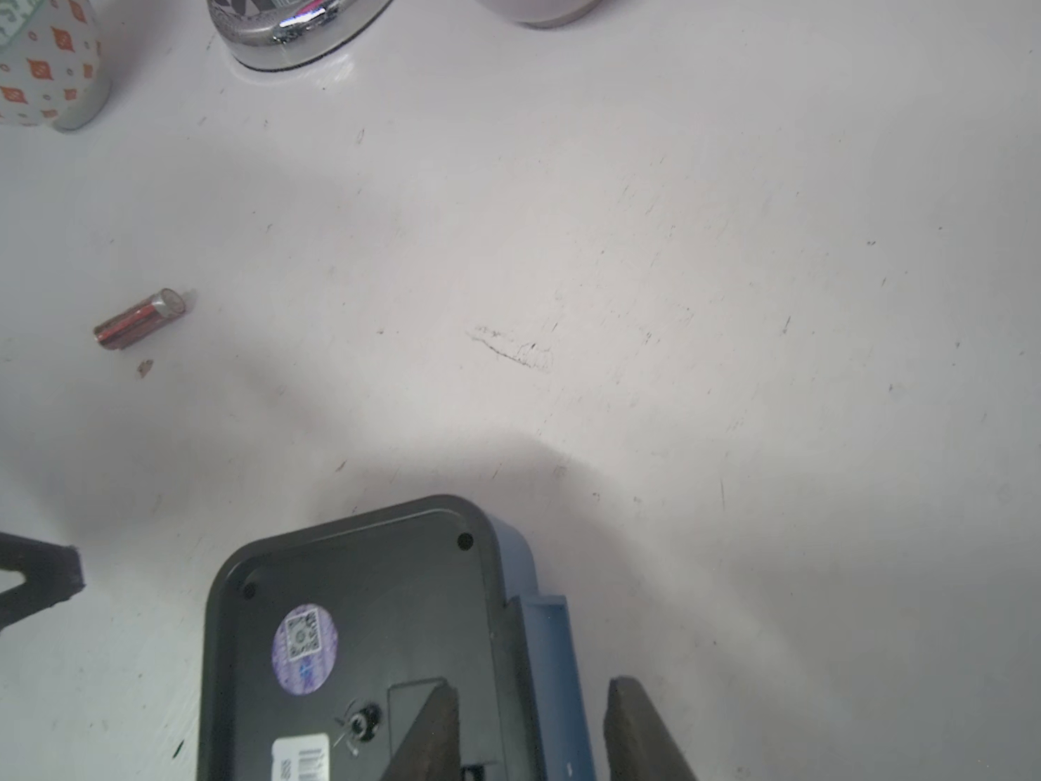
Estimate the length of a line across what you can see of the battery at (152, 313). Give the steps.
Physical span ≈ 5.2 cm
Edge pixels: (99, 344), (183, 296)
Span in pixels = √((183 − 99)² + (344 − 296)²) = 97 px
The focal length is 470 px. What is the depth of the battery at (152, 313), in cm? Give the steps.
Distance = focal length × physical span / span in pixels = 470 × 5.2 / 97 = 25.2 cm
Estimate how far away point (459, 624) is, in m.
0.127
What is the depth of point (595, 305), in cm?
19.0
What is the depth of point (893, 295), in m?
0.161
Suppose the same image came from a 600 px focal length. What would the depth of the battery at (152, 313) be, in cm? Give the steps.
Distance = focal length × physical span / span in pixels = 600 × 5.2 / 97 = 32.2 cm
